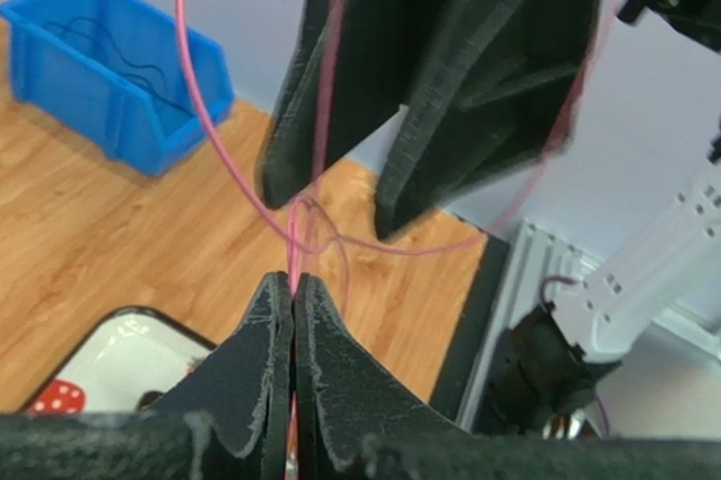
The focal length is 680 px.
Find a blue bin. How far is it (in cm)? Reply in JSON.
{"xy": [95, 68], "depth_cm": 71.5}
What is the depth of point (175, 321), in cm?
64.2
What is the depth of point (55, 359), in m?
0.598
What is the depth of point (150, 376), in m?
0.609
